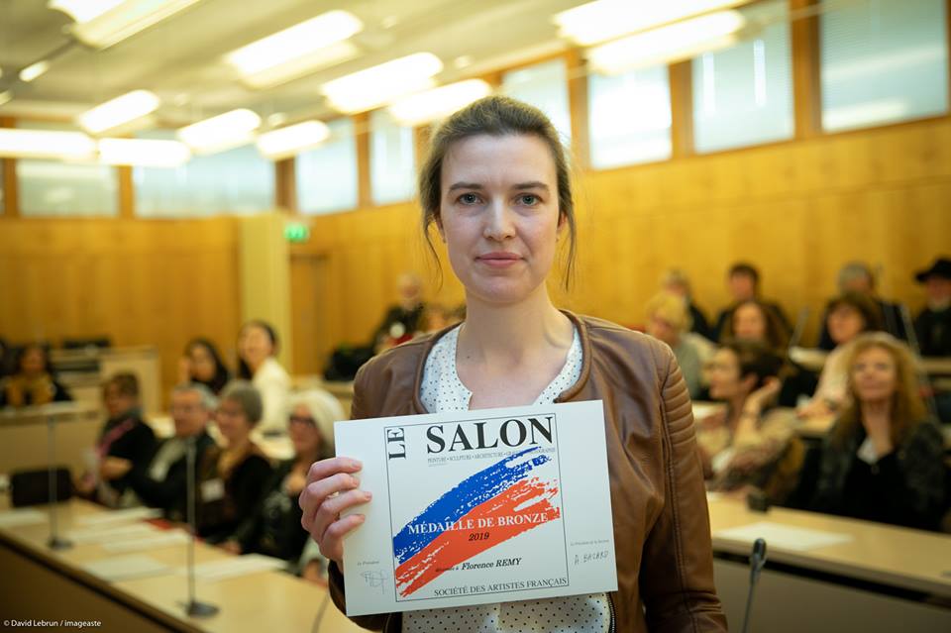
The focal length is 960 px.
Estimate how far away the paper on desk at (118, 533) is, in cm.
407.4
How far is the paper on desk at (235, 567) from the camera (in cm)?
337.9
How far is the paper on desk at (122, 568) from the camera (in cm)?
342.8
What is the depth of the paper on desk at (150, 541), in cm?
385.9
